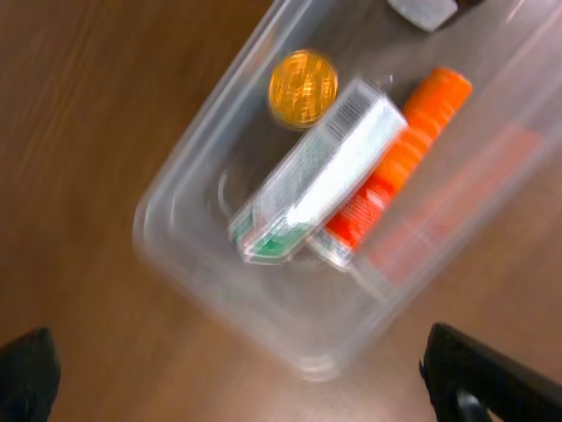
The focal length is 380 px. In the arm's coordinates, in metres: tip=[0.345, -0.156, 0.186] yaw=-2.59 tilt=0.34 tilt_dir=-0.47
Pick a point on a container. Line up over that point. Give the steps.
Container: pixel (533, 52)
Where the gripper would land: (286, 229)
Error right in the image ≈ 0.154 m
Error up in the image ≈ 0.112 m
Image right, in the arm's axes = (cos(yaw), sin(yaw)) = (cos(-2.59), sin(-2.59)) = (-0.852, -0.524)
Image up, in the arm's axes = (-sin(yaw), cos(yaw)) = (0.524, -0.852)
Move = error right · image right + error up · image up = 0.154 · (-0.852, -0.524) + 0.112 · (0.524, -0.852) = (-0.073, -0.176) m
Target = tip + move = (0.345, -0.156) + (-0.073, -0.176) = (0.272, -0.332) m
Distance to move = √((-0.073)² + (-0.176)²) = 0.191 m
Lined up already (within 0.02 m)? 0.191 ≥ 0.02, so no
